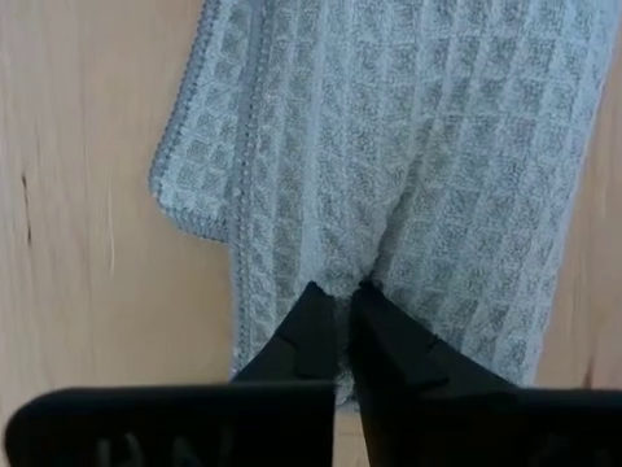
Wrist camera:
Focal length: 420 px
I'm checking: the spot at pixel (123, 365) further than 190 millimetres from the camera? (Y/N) N.
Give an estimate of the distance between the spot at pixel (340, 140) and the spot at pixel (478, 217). Around 37 millimetres.
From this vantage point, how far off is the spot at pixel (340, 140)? Around 99 millimetres.
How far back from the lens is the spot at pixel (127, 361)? Around 124 millimetres.
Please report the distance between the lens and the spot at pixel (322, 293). Around 98 millimetres.
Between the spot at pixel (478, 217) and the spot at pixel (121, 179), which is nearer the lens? The spot at pixel (478, 217).
